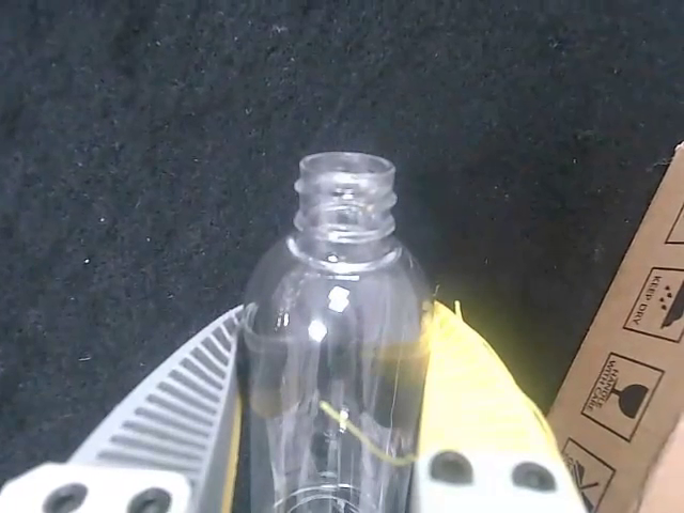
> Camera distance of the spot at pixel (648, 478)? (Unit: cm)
I'd estimate 12.1 centimetres.
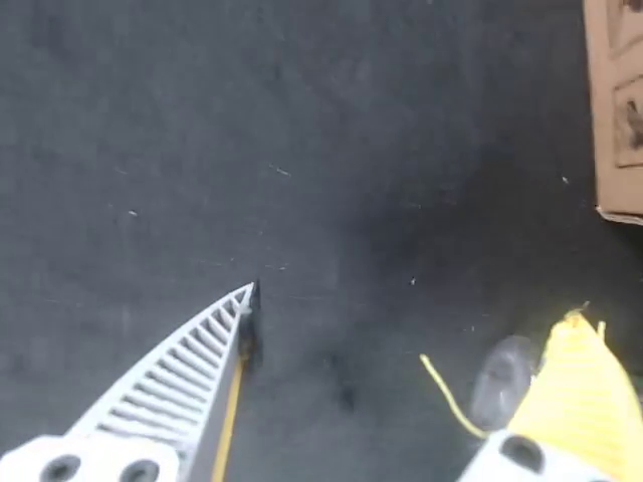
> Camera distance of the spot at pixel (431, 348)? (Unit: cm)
I'd estimate 16.4 centimetres.
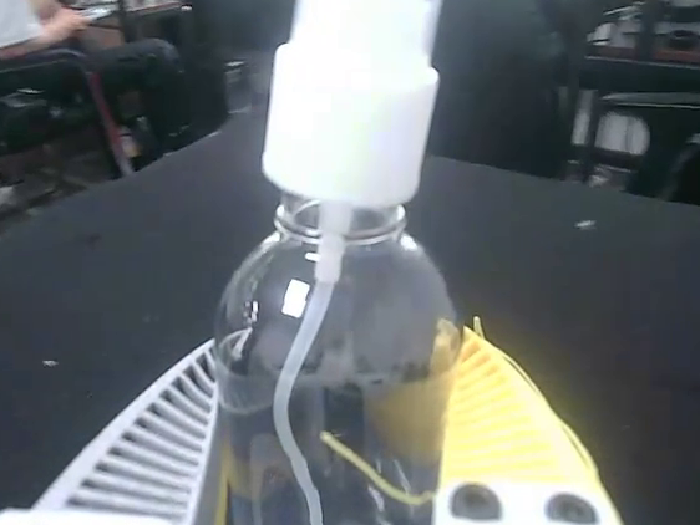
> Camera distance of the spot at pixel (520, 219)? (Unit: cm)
I'd estimate 42.6 centimetres.
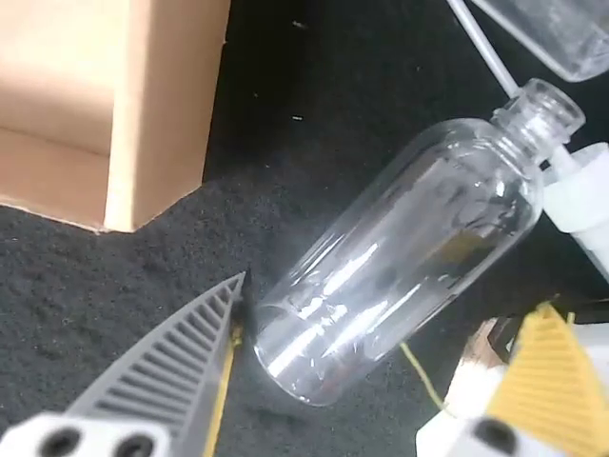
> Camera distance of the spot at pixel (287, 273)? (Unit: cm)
I'd estimate 17.4 centimetres.
